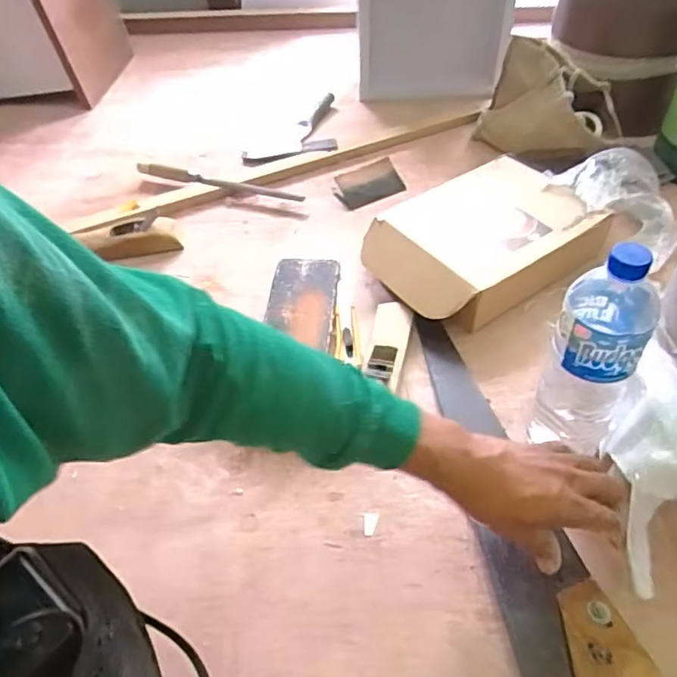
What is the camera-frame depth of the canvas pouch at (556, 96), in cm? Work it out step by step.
Edge pixels: (472, 134), (621, 134)
Actual size across the view ≈ 24.6 cm
Size in the image = 621 - 472 = 149 px
Focal length ≈ 580 px
Depth = focal length · actual size / size in the image = 580 · 24.6 / 149 = 95.8 cm
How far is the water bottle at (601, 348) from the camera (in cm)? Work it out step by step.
Edge pixels: (633, 242), (569, 447)
Actual size across the view ≈ 19.7 cm
Size in the image = √((633 - 569)² + (447 - 242)²) = 215 px
Depth = focal length · actual size / size in the image = 580 · 19.7 / 215 = 53.1 cm
